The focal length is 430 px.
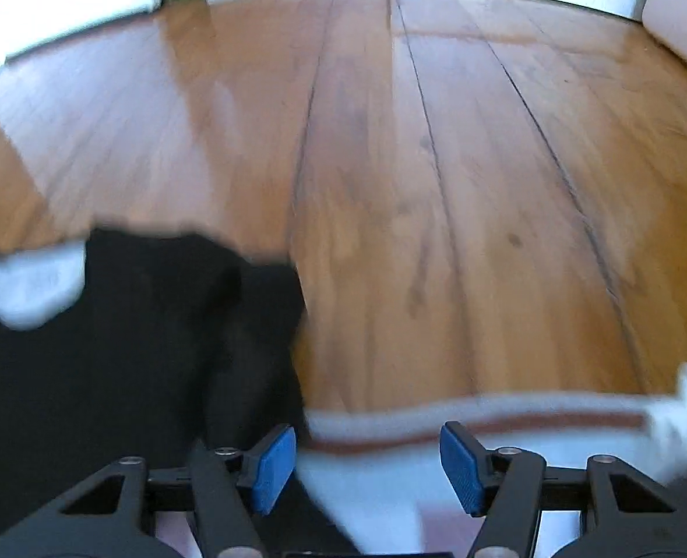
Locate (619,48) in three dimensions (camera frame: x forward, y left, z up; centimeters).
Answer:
(63.7, -52.4, 47.5)

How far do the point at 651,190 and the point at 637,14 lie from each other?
0.846 metres

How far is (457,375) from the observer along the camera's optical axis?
0.842 ft

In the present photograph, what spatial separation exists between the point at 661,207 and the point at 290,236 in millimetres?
363

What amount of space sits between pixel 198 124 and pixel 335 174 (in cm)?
20.3

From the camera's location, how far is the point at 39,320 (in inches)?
11.91

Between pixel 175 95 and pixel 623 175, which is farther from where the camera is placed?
pixel 175 95

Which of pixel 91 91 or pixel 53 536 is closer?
pixel 53 536

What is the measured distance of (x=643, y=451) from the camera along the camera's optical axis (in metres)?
0.205

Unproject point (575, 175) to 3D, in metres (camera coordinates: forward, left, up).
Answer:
(0.377, -0.226, 0.109)

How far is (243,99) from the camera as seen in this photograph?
498 mm

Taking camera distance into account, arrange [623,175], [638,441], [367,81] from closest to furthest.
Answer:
[638,441]
[623,175]
[367,81]

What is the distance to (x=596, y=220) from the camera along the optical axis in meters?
0.337

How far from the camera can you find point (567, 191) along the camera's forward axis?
1.185ft

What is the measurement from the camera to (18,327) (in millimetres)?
299

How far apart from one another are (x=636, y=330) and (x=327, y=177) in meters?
0.287

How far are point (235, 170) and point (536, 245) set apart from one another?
28.0 centimetres

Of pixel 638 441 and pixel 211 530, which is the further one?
pixel 638 441

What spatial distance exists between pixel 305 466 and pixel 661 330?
0.905 feet

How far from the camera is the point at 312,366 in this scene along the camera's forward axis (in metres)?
0.269

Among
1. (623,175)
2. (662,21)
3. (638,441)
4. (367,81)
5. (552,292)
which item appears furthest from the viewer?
(662,21)

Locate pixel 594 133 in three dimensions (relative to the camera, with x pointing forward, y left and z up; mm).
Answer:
(426, -286, 179)

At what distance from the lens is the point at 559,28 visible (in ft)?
2.205
